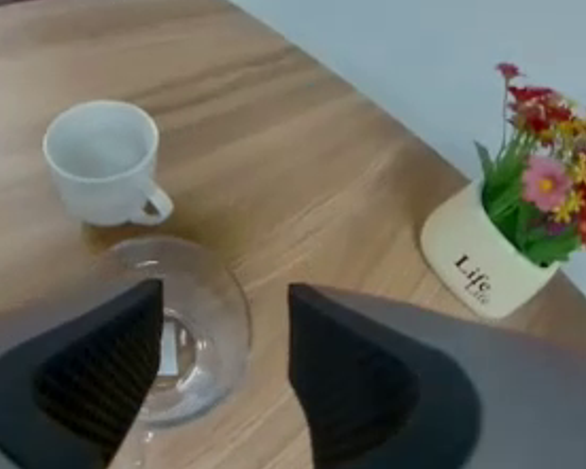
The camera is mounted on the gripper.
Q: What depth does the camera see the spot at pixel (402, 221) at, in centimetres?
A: 34.2 centimetres
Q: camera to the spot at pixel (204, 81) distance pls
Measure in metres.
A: 0.358 metres
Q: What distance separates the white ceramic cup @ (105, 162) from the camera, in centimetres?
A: 22.7 centimetres
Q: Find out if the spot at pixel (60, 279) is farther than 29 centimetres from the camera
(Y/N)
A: N
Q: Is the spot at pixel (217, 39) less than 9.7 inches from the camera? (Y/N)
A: N
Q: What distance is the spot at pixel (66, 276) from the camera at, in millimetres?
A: 205 millimetres
